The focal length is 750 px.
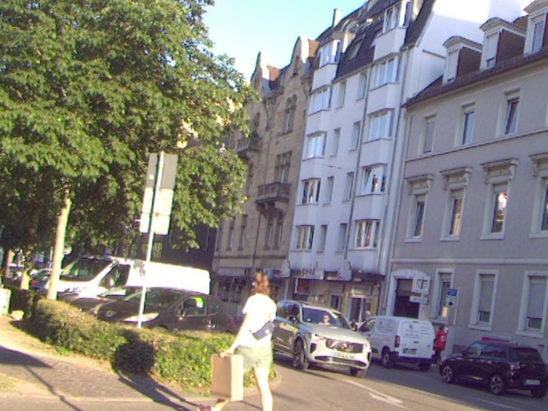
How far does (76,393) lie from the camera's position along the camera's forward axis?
30.1ft

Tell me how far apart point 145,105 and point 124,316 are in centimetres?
479

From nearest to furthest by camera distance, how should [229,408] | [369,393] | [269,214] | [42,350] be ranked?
[229,408]
[42,350]
[369,393]
[269,214]

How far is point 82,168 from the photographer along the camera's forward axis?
1599 cm

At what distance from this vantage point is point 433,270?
1287 inches

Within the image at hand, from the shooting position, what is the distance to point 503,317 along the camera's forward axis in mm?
27643

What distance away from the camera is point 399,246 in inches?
1410

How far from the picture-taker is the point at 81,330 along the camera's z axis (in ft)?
41.2

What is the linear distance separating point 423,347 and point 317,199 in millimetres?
23305

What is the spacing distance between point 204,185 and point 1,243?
20462 mm

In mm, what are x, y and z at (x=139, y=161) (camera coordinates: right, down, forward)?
(-3507, -1097, 20419)

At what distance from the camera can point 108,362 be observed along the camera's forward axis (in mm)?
11830

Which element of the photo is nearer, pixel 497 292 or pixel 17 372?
pixel 17 372

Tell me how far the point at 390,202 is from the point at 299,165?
13.1 meters

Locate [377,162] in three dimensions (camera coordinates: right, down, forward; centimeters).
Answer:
(532, -206, 3829)

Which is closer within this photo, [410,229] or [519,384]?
[519,384]

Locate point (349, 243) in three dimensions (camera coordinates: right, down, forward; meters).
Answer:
(4.10, 1.98, 40.37)

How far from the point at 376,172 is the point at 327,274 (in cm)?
589

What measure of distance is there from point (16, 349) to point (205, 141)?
8456 mm

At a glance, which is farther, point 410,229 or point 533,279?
point 410,229

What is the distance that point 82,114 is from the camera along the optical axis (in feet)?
53.7

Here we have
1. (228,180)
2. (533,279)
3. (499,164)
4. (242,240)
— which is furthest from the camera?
(242,240)

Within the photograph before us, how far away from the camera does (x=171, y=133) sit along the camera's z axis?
16231 millimetres
